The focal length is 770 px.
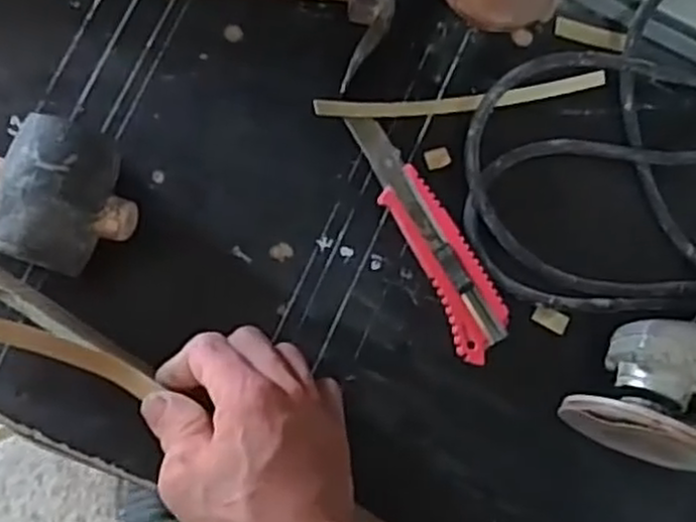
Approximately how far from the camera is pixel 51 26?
1.625 ft

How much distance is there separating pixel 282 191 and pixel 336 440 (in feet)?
0.54

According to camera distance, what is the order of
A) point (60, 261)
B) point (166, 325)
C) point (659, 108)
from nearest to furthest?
point (60, 261) → point (166, 325) → point (659, 108)

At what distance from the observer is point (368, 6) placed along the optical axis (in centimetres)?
48.4

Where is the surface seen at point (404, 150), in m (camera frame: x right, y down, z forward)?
(0.037, -0.072, 0.504)

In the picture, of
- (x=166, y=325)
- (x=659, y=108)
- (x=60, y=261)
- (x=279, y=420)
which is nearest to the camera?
(x=279, y=420)

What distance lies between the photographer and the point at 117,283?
477mm

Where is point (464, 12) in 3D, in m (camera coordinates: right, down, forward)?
(0.067, -0.142, 0.444)

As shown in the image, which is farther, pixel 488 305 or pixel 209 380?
pixel 488 305

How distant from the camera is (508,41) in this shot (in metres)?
0.52

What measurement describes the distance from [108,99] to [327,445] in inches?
10.11

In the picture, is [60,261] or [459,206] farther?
[459,206]

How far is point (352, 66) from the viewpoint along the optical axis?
48.5 centimetres

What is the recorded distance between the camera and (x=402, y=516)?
1.541ft

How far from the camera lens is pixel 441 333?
0.49m

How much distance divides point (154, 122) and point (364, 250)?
0.15 metres

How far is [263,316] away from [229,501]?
0.14m

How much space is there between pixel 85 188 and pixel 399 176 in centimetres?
18.6

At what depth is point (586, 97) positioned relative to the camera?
0.52 m

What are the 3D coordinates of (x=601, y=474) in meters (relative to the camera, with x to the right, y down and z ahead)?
(0.160, 0.135, 0.479)

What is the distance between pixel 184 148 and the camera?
19.27 inches

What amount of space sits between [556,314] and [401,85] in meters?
0.18

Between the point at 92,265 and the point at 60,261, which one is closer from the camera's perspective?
the point at 60,261
